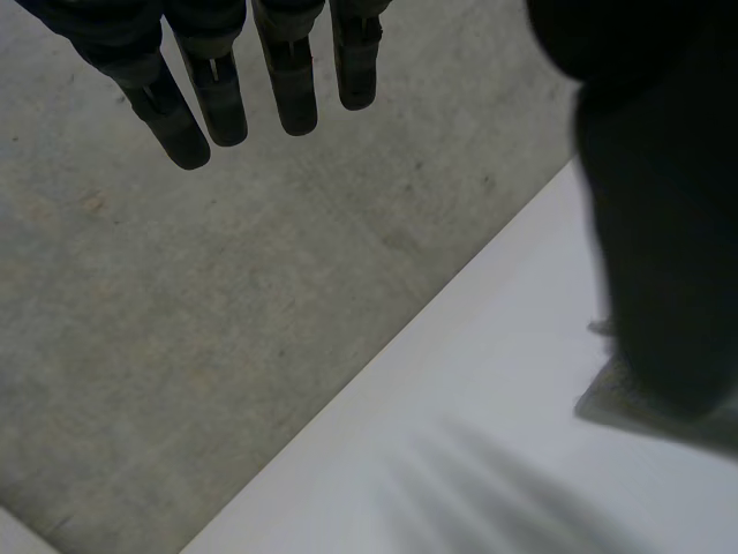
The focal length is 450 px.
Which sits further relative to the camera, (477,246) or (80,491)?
(477,246)

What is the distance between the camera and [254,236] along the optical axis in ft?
2.072

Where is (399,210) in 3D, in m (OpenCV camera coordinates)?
(0.045, -0.108, 0.694)

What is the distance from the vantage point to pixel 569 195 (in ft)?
2.144

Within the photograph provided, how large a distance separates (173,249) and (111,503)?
1.116ft

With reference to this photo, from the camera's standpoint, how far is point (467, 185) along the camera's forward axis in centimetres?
72.8

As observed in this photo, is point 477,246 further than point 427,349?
Yes

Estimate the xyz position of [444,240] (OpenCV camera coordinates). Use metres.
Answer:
(0.117, -0.064, 0.716)

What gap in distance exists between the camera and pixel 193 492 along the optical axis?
24.07 inches

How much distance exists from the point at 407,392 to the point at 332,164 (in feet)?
1.136

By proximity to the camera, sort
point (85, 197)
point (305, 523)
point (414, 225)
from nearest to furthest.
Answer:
point (305, 523) → point (85, 197) → point (414, 225)

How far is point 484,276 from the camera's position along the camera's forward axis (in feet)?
2.065

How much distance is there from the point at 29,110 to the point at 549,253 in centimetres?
66.0

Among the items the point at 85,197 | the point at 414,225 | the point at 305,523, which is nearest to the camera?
the point at 305,523

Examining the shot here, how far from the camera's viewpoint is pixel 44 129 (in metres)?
0.557

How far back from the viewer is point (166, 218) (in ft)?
1.964

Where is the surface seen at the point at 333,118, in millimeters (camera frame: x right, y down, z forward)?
(-53, -238, 663)

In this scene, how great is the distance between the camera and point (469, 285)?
64.4cm

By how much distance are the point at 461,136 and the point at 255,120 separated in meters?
0.321

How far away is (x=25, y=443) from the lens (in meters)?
0.557

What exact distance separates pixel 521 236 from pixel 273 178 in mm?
365

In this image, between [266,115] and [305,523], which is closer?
[305,523]

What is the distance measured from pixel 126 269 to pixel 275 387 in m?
0.252
